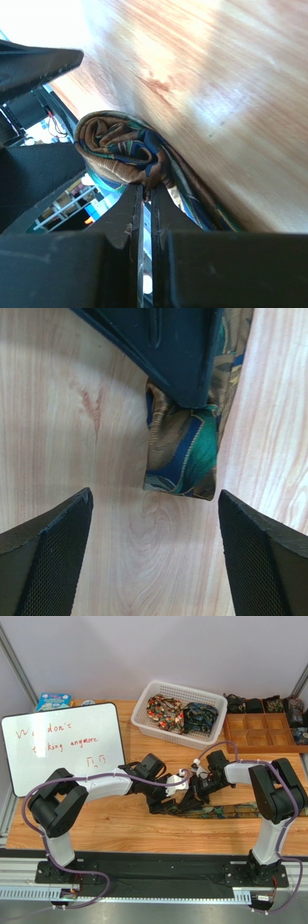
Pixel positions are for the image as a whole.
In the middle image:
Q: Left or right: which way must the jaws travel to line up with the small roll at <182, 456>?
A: right
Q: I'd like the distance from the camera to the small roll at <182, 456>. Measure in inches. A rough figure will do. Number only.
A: 5
